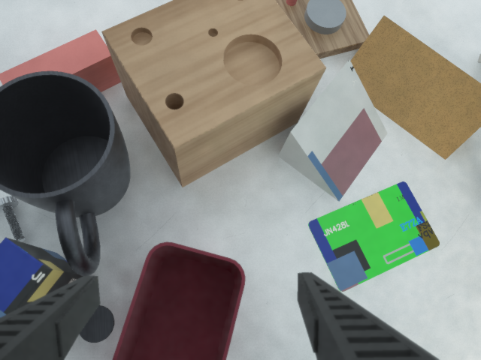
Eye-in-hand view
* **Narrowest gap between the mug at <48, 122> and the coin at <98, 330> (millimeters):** 33 mm
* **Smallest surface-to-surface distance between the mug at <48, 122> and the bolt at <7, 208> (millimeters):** 15 mm
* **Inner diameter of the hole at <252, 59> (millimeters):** 35 mm
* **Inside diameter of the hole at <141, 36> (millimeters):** 12 mm
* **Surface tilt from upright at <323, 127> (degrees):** 51 degrees
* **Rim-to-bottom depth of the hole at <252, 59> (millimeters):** 7 mm
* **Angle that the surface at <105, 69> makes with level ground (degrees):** 90 degrees
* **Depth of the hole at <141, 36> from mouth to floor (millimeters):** 4 mm
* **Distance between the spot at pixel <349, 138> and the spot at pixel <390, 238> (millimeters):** 80 mm
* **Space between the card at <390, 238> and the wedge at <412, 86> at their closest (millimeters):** 38 mm
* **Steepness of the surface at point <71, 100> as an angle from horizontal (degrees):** 88 degrees
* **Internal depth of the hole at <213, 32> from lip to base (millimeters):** 4 mm
